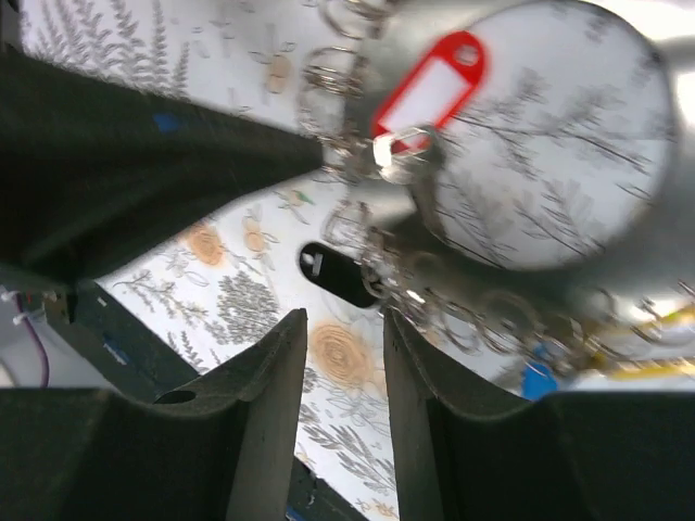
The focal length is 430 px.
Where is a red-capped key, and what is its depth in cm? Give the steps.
Position in the image: (445, 78)
Endpoints: (409, 73), (456, 114)
Size in pixels = sqrt((456 - 409)**2 + (114 - 73)**2) = 62 px
Physical size ~ 2.2 cm
Depth = focal length * physical size / size in pixels = 430 * 2.2 / 62 = 15.3 cm
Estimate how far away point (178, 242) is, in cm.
27.1
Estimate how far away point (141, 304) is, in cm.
32.8
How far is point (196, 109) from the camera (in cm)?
9.3
